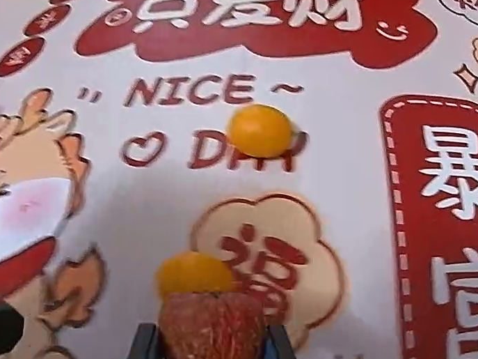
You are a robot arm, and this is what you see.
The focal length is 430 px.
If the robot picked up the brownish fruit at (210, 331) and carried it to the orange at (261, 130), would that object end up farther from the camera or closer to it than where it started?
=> farther
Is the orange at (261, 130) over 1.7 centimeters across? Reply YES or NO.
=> YES
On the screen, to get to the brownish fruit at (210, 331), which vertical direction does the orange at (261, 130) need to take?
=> down
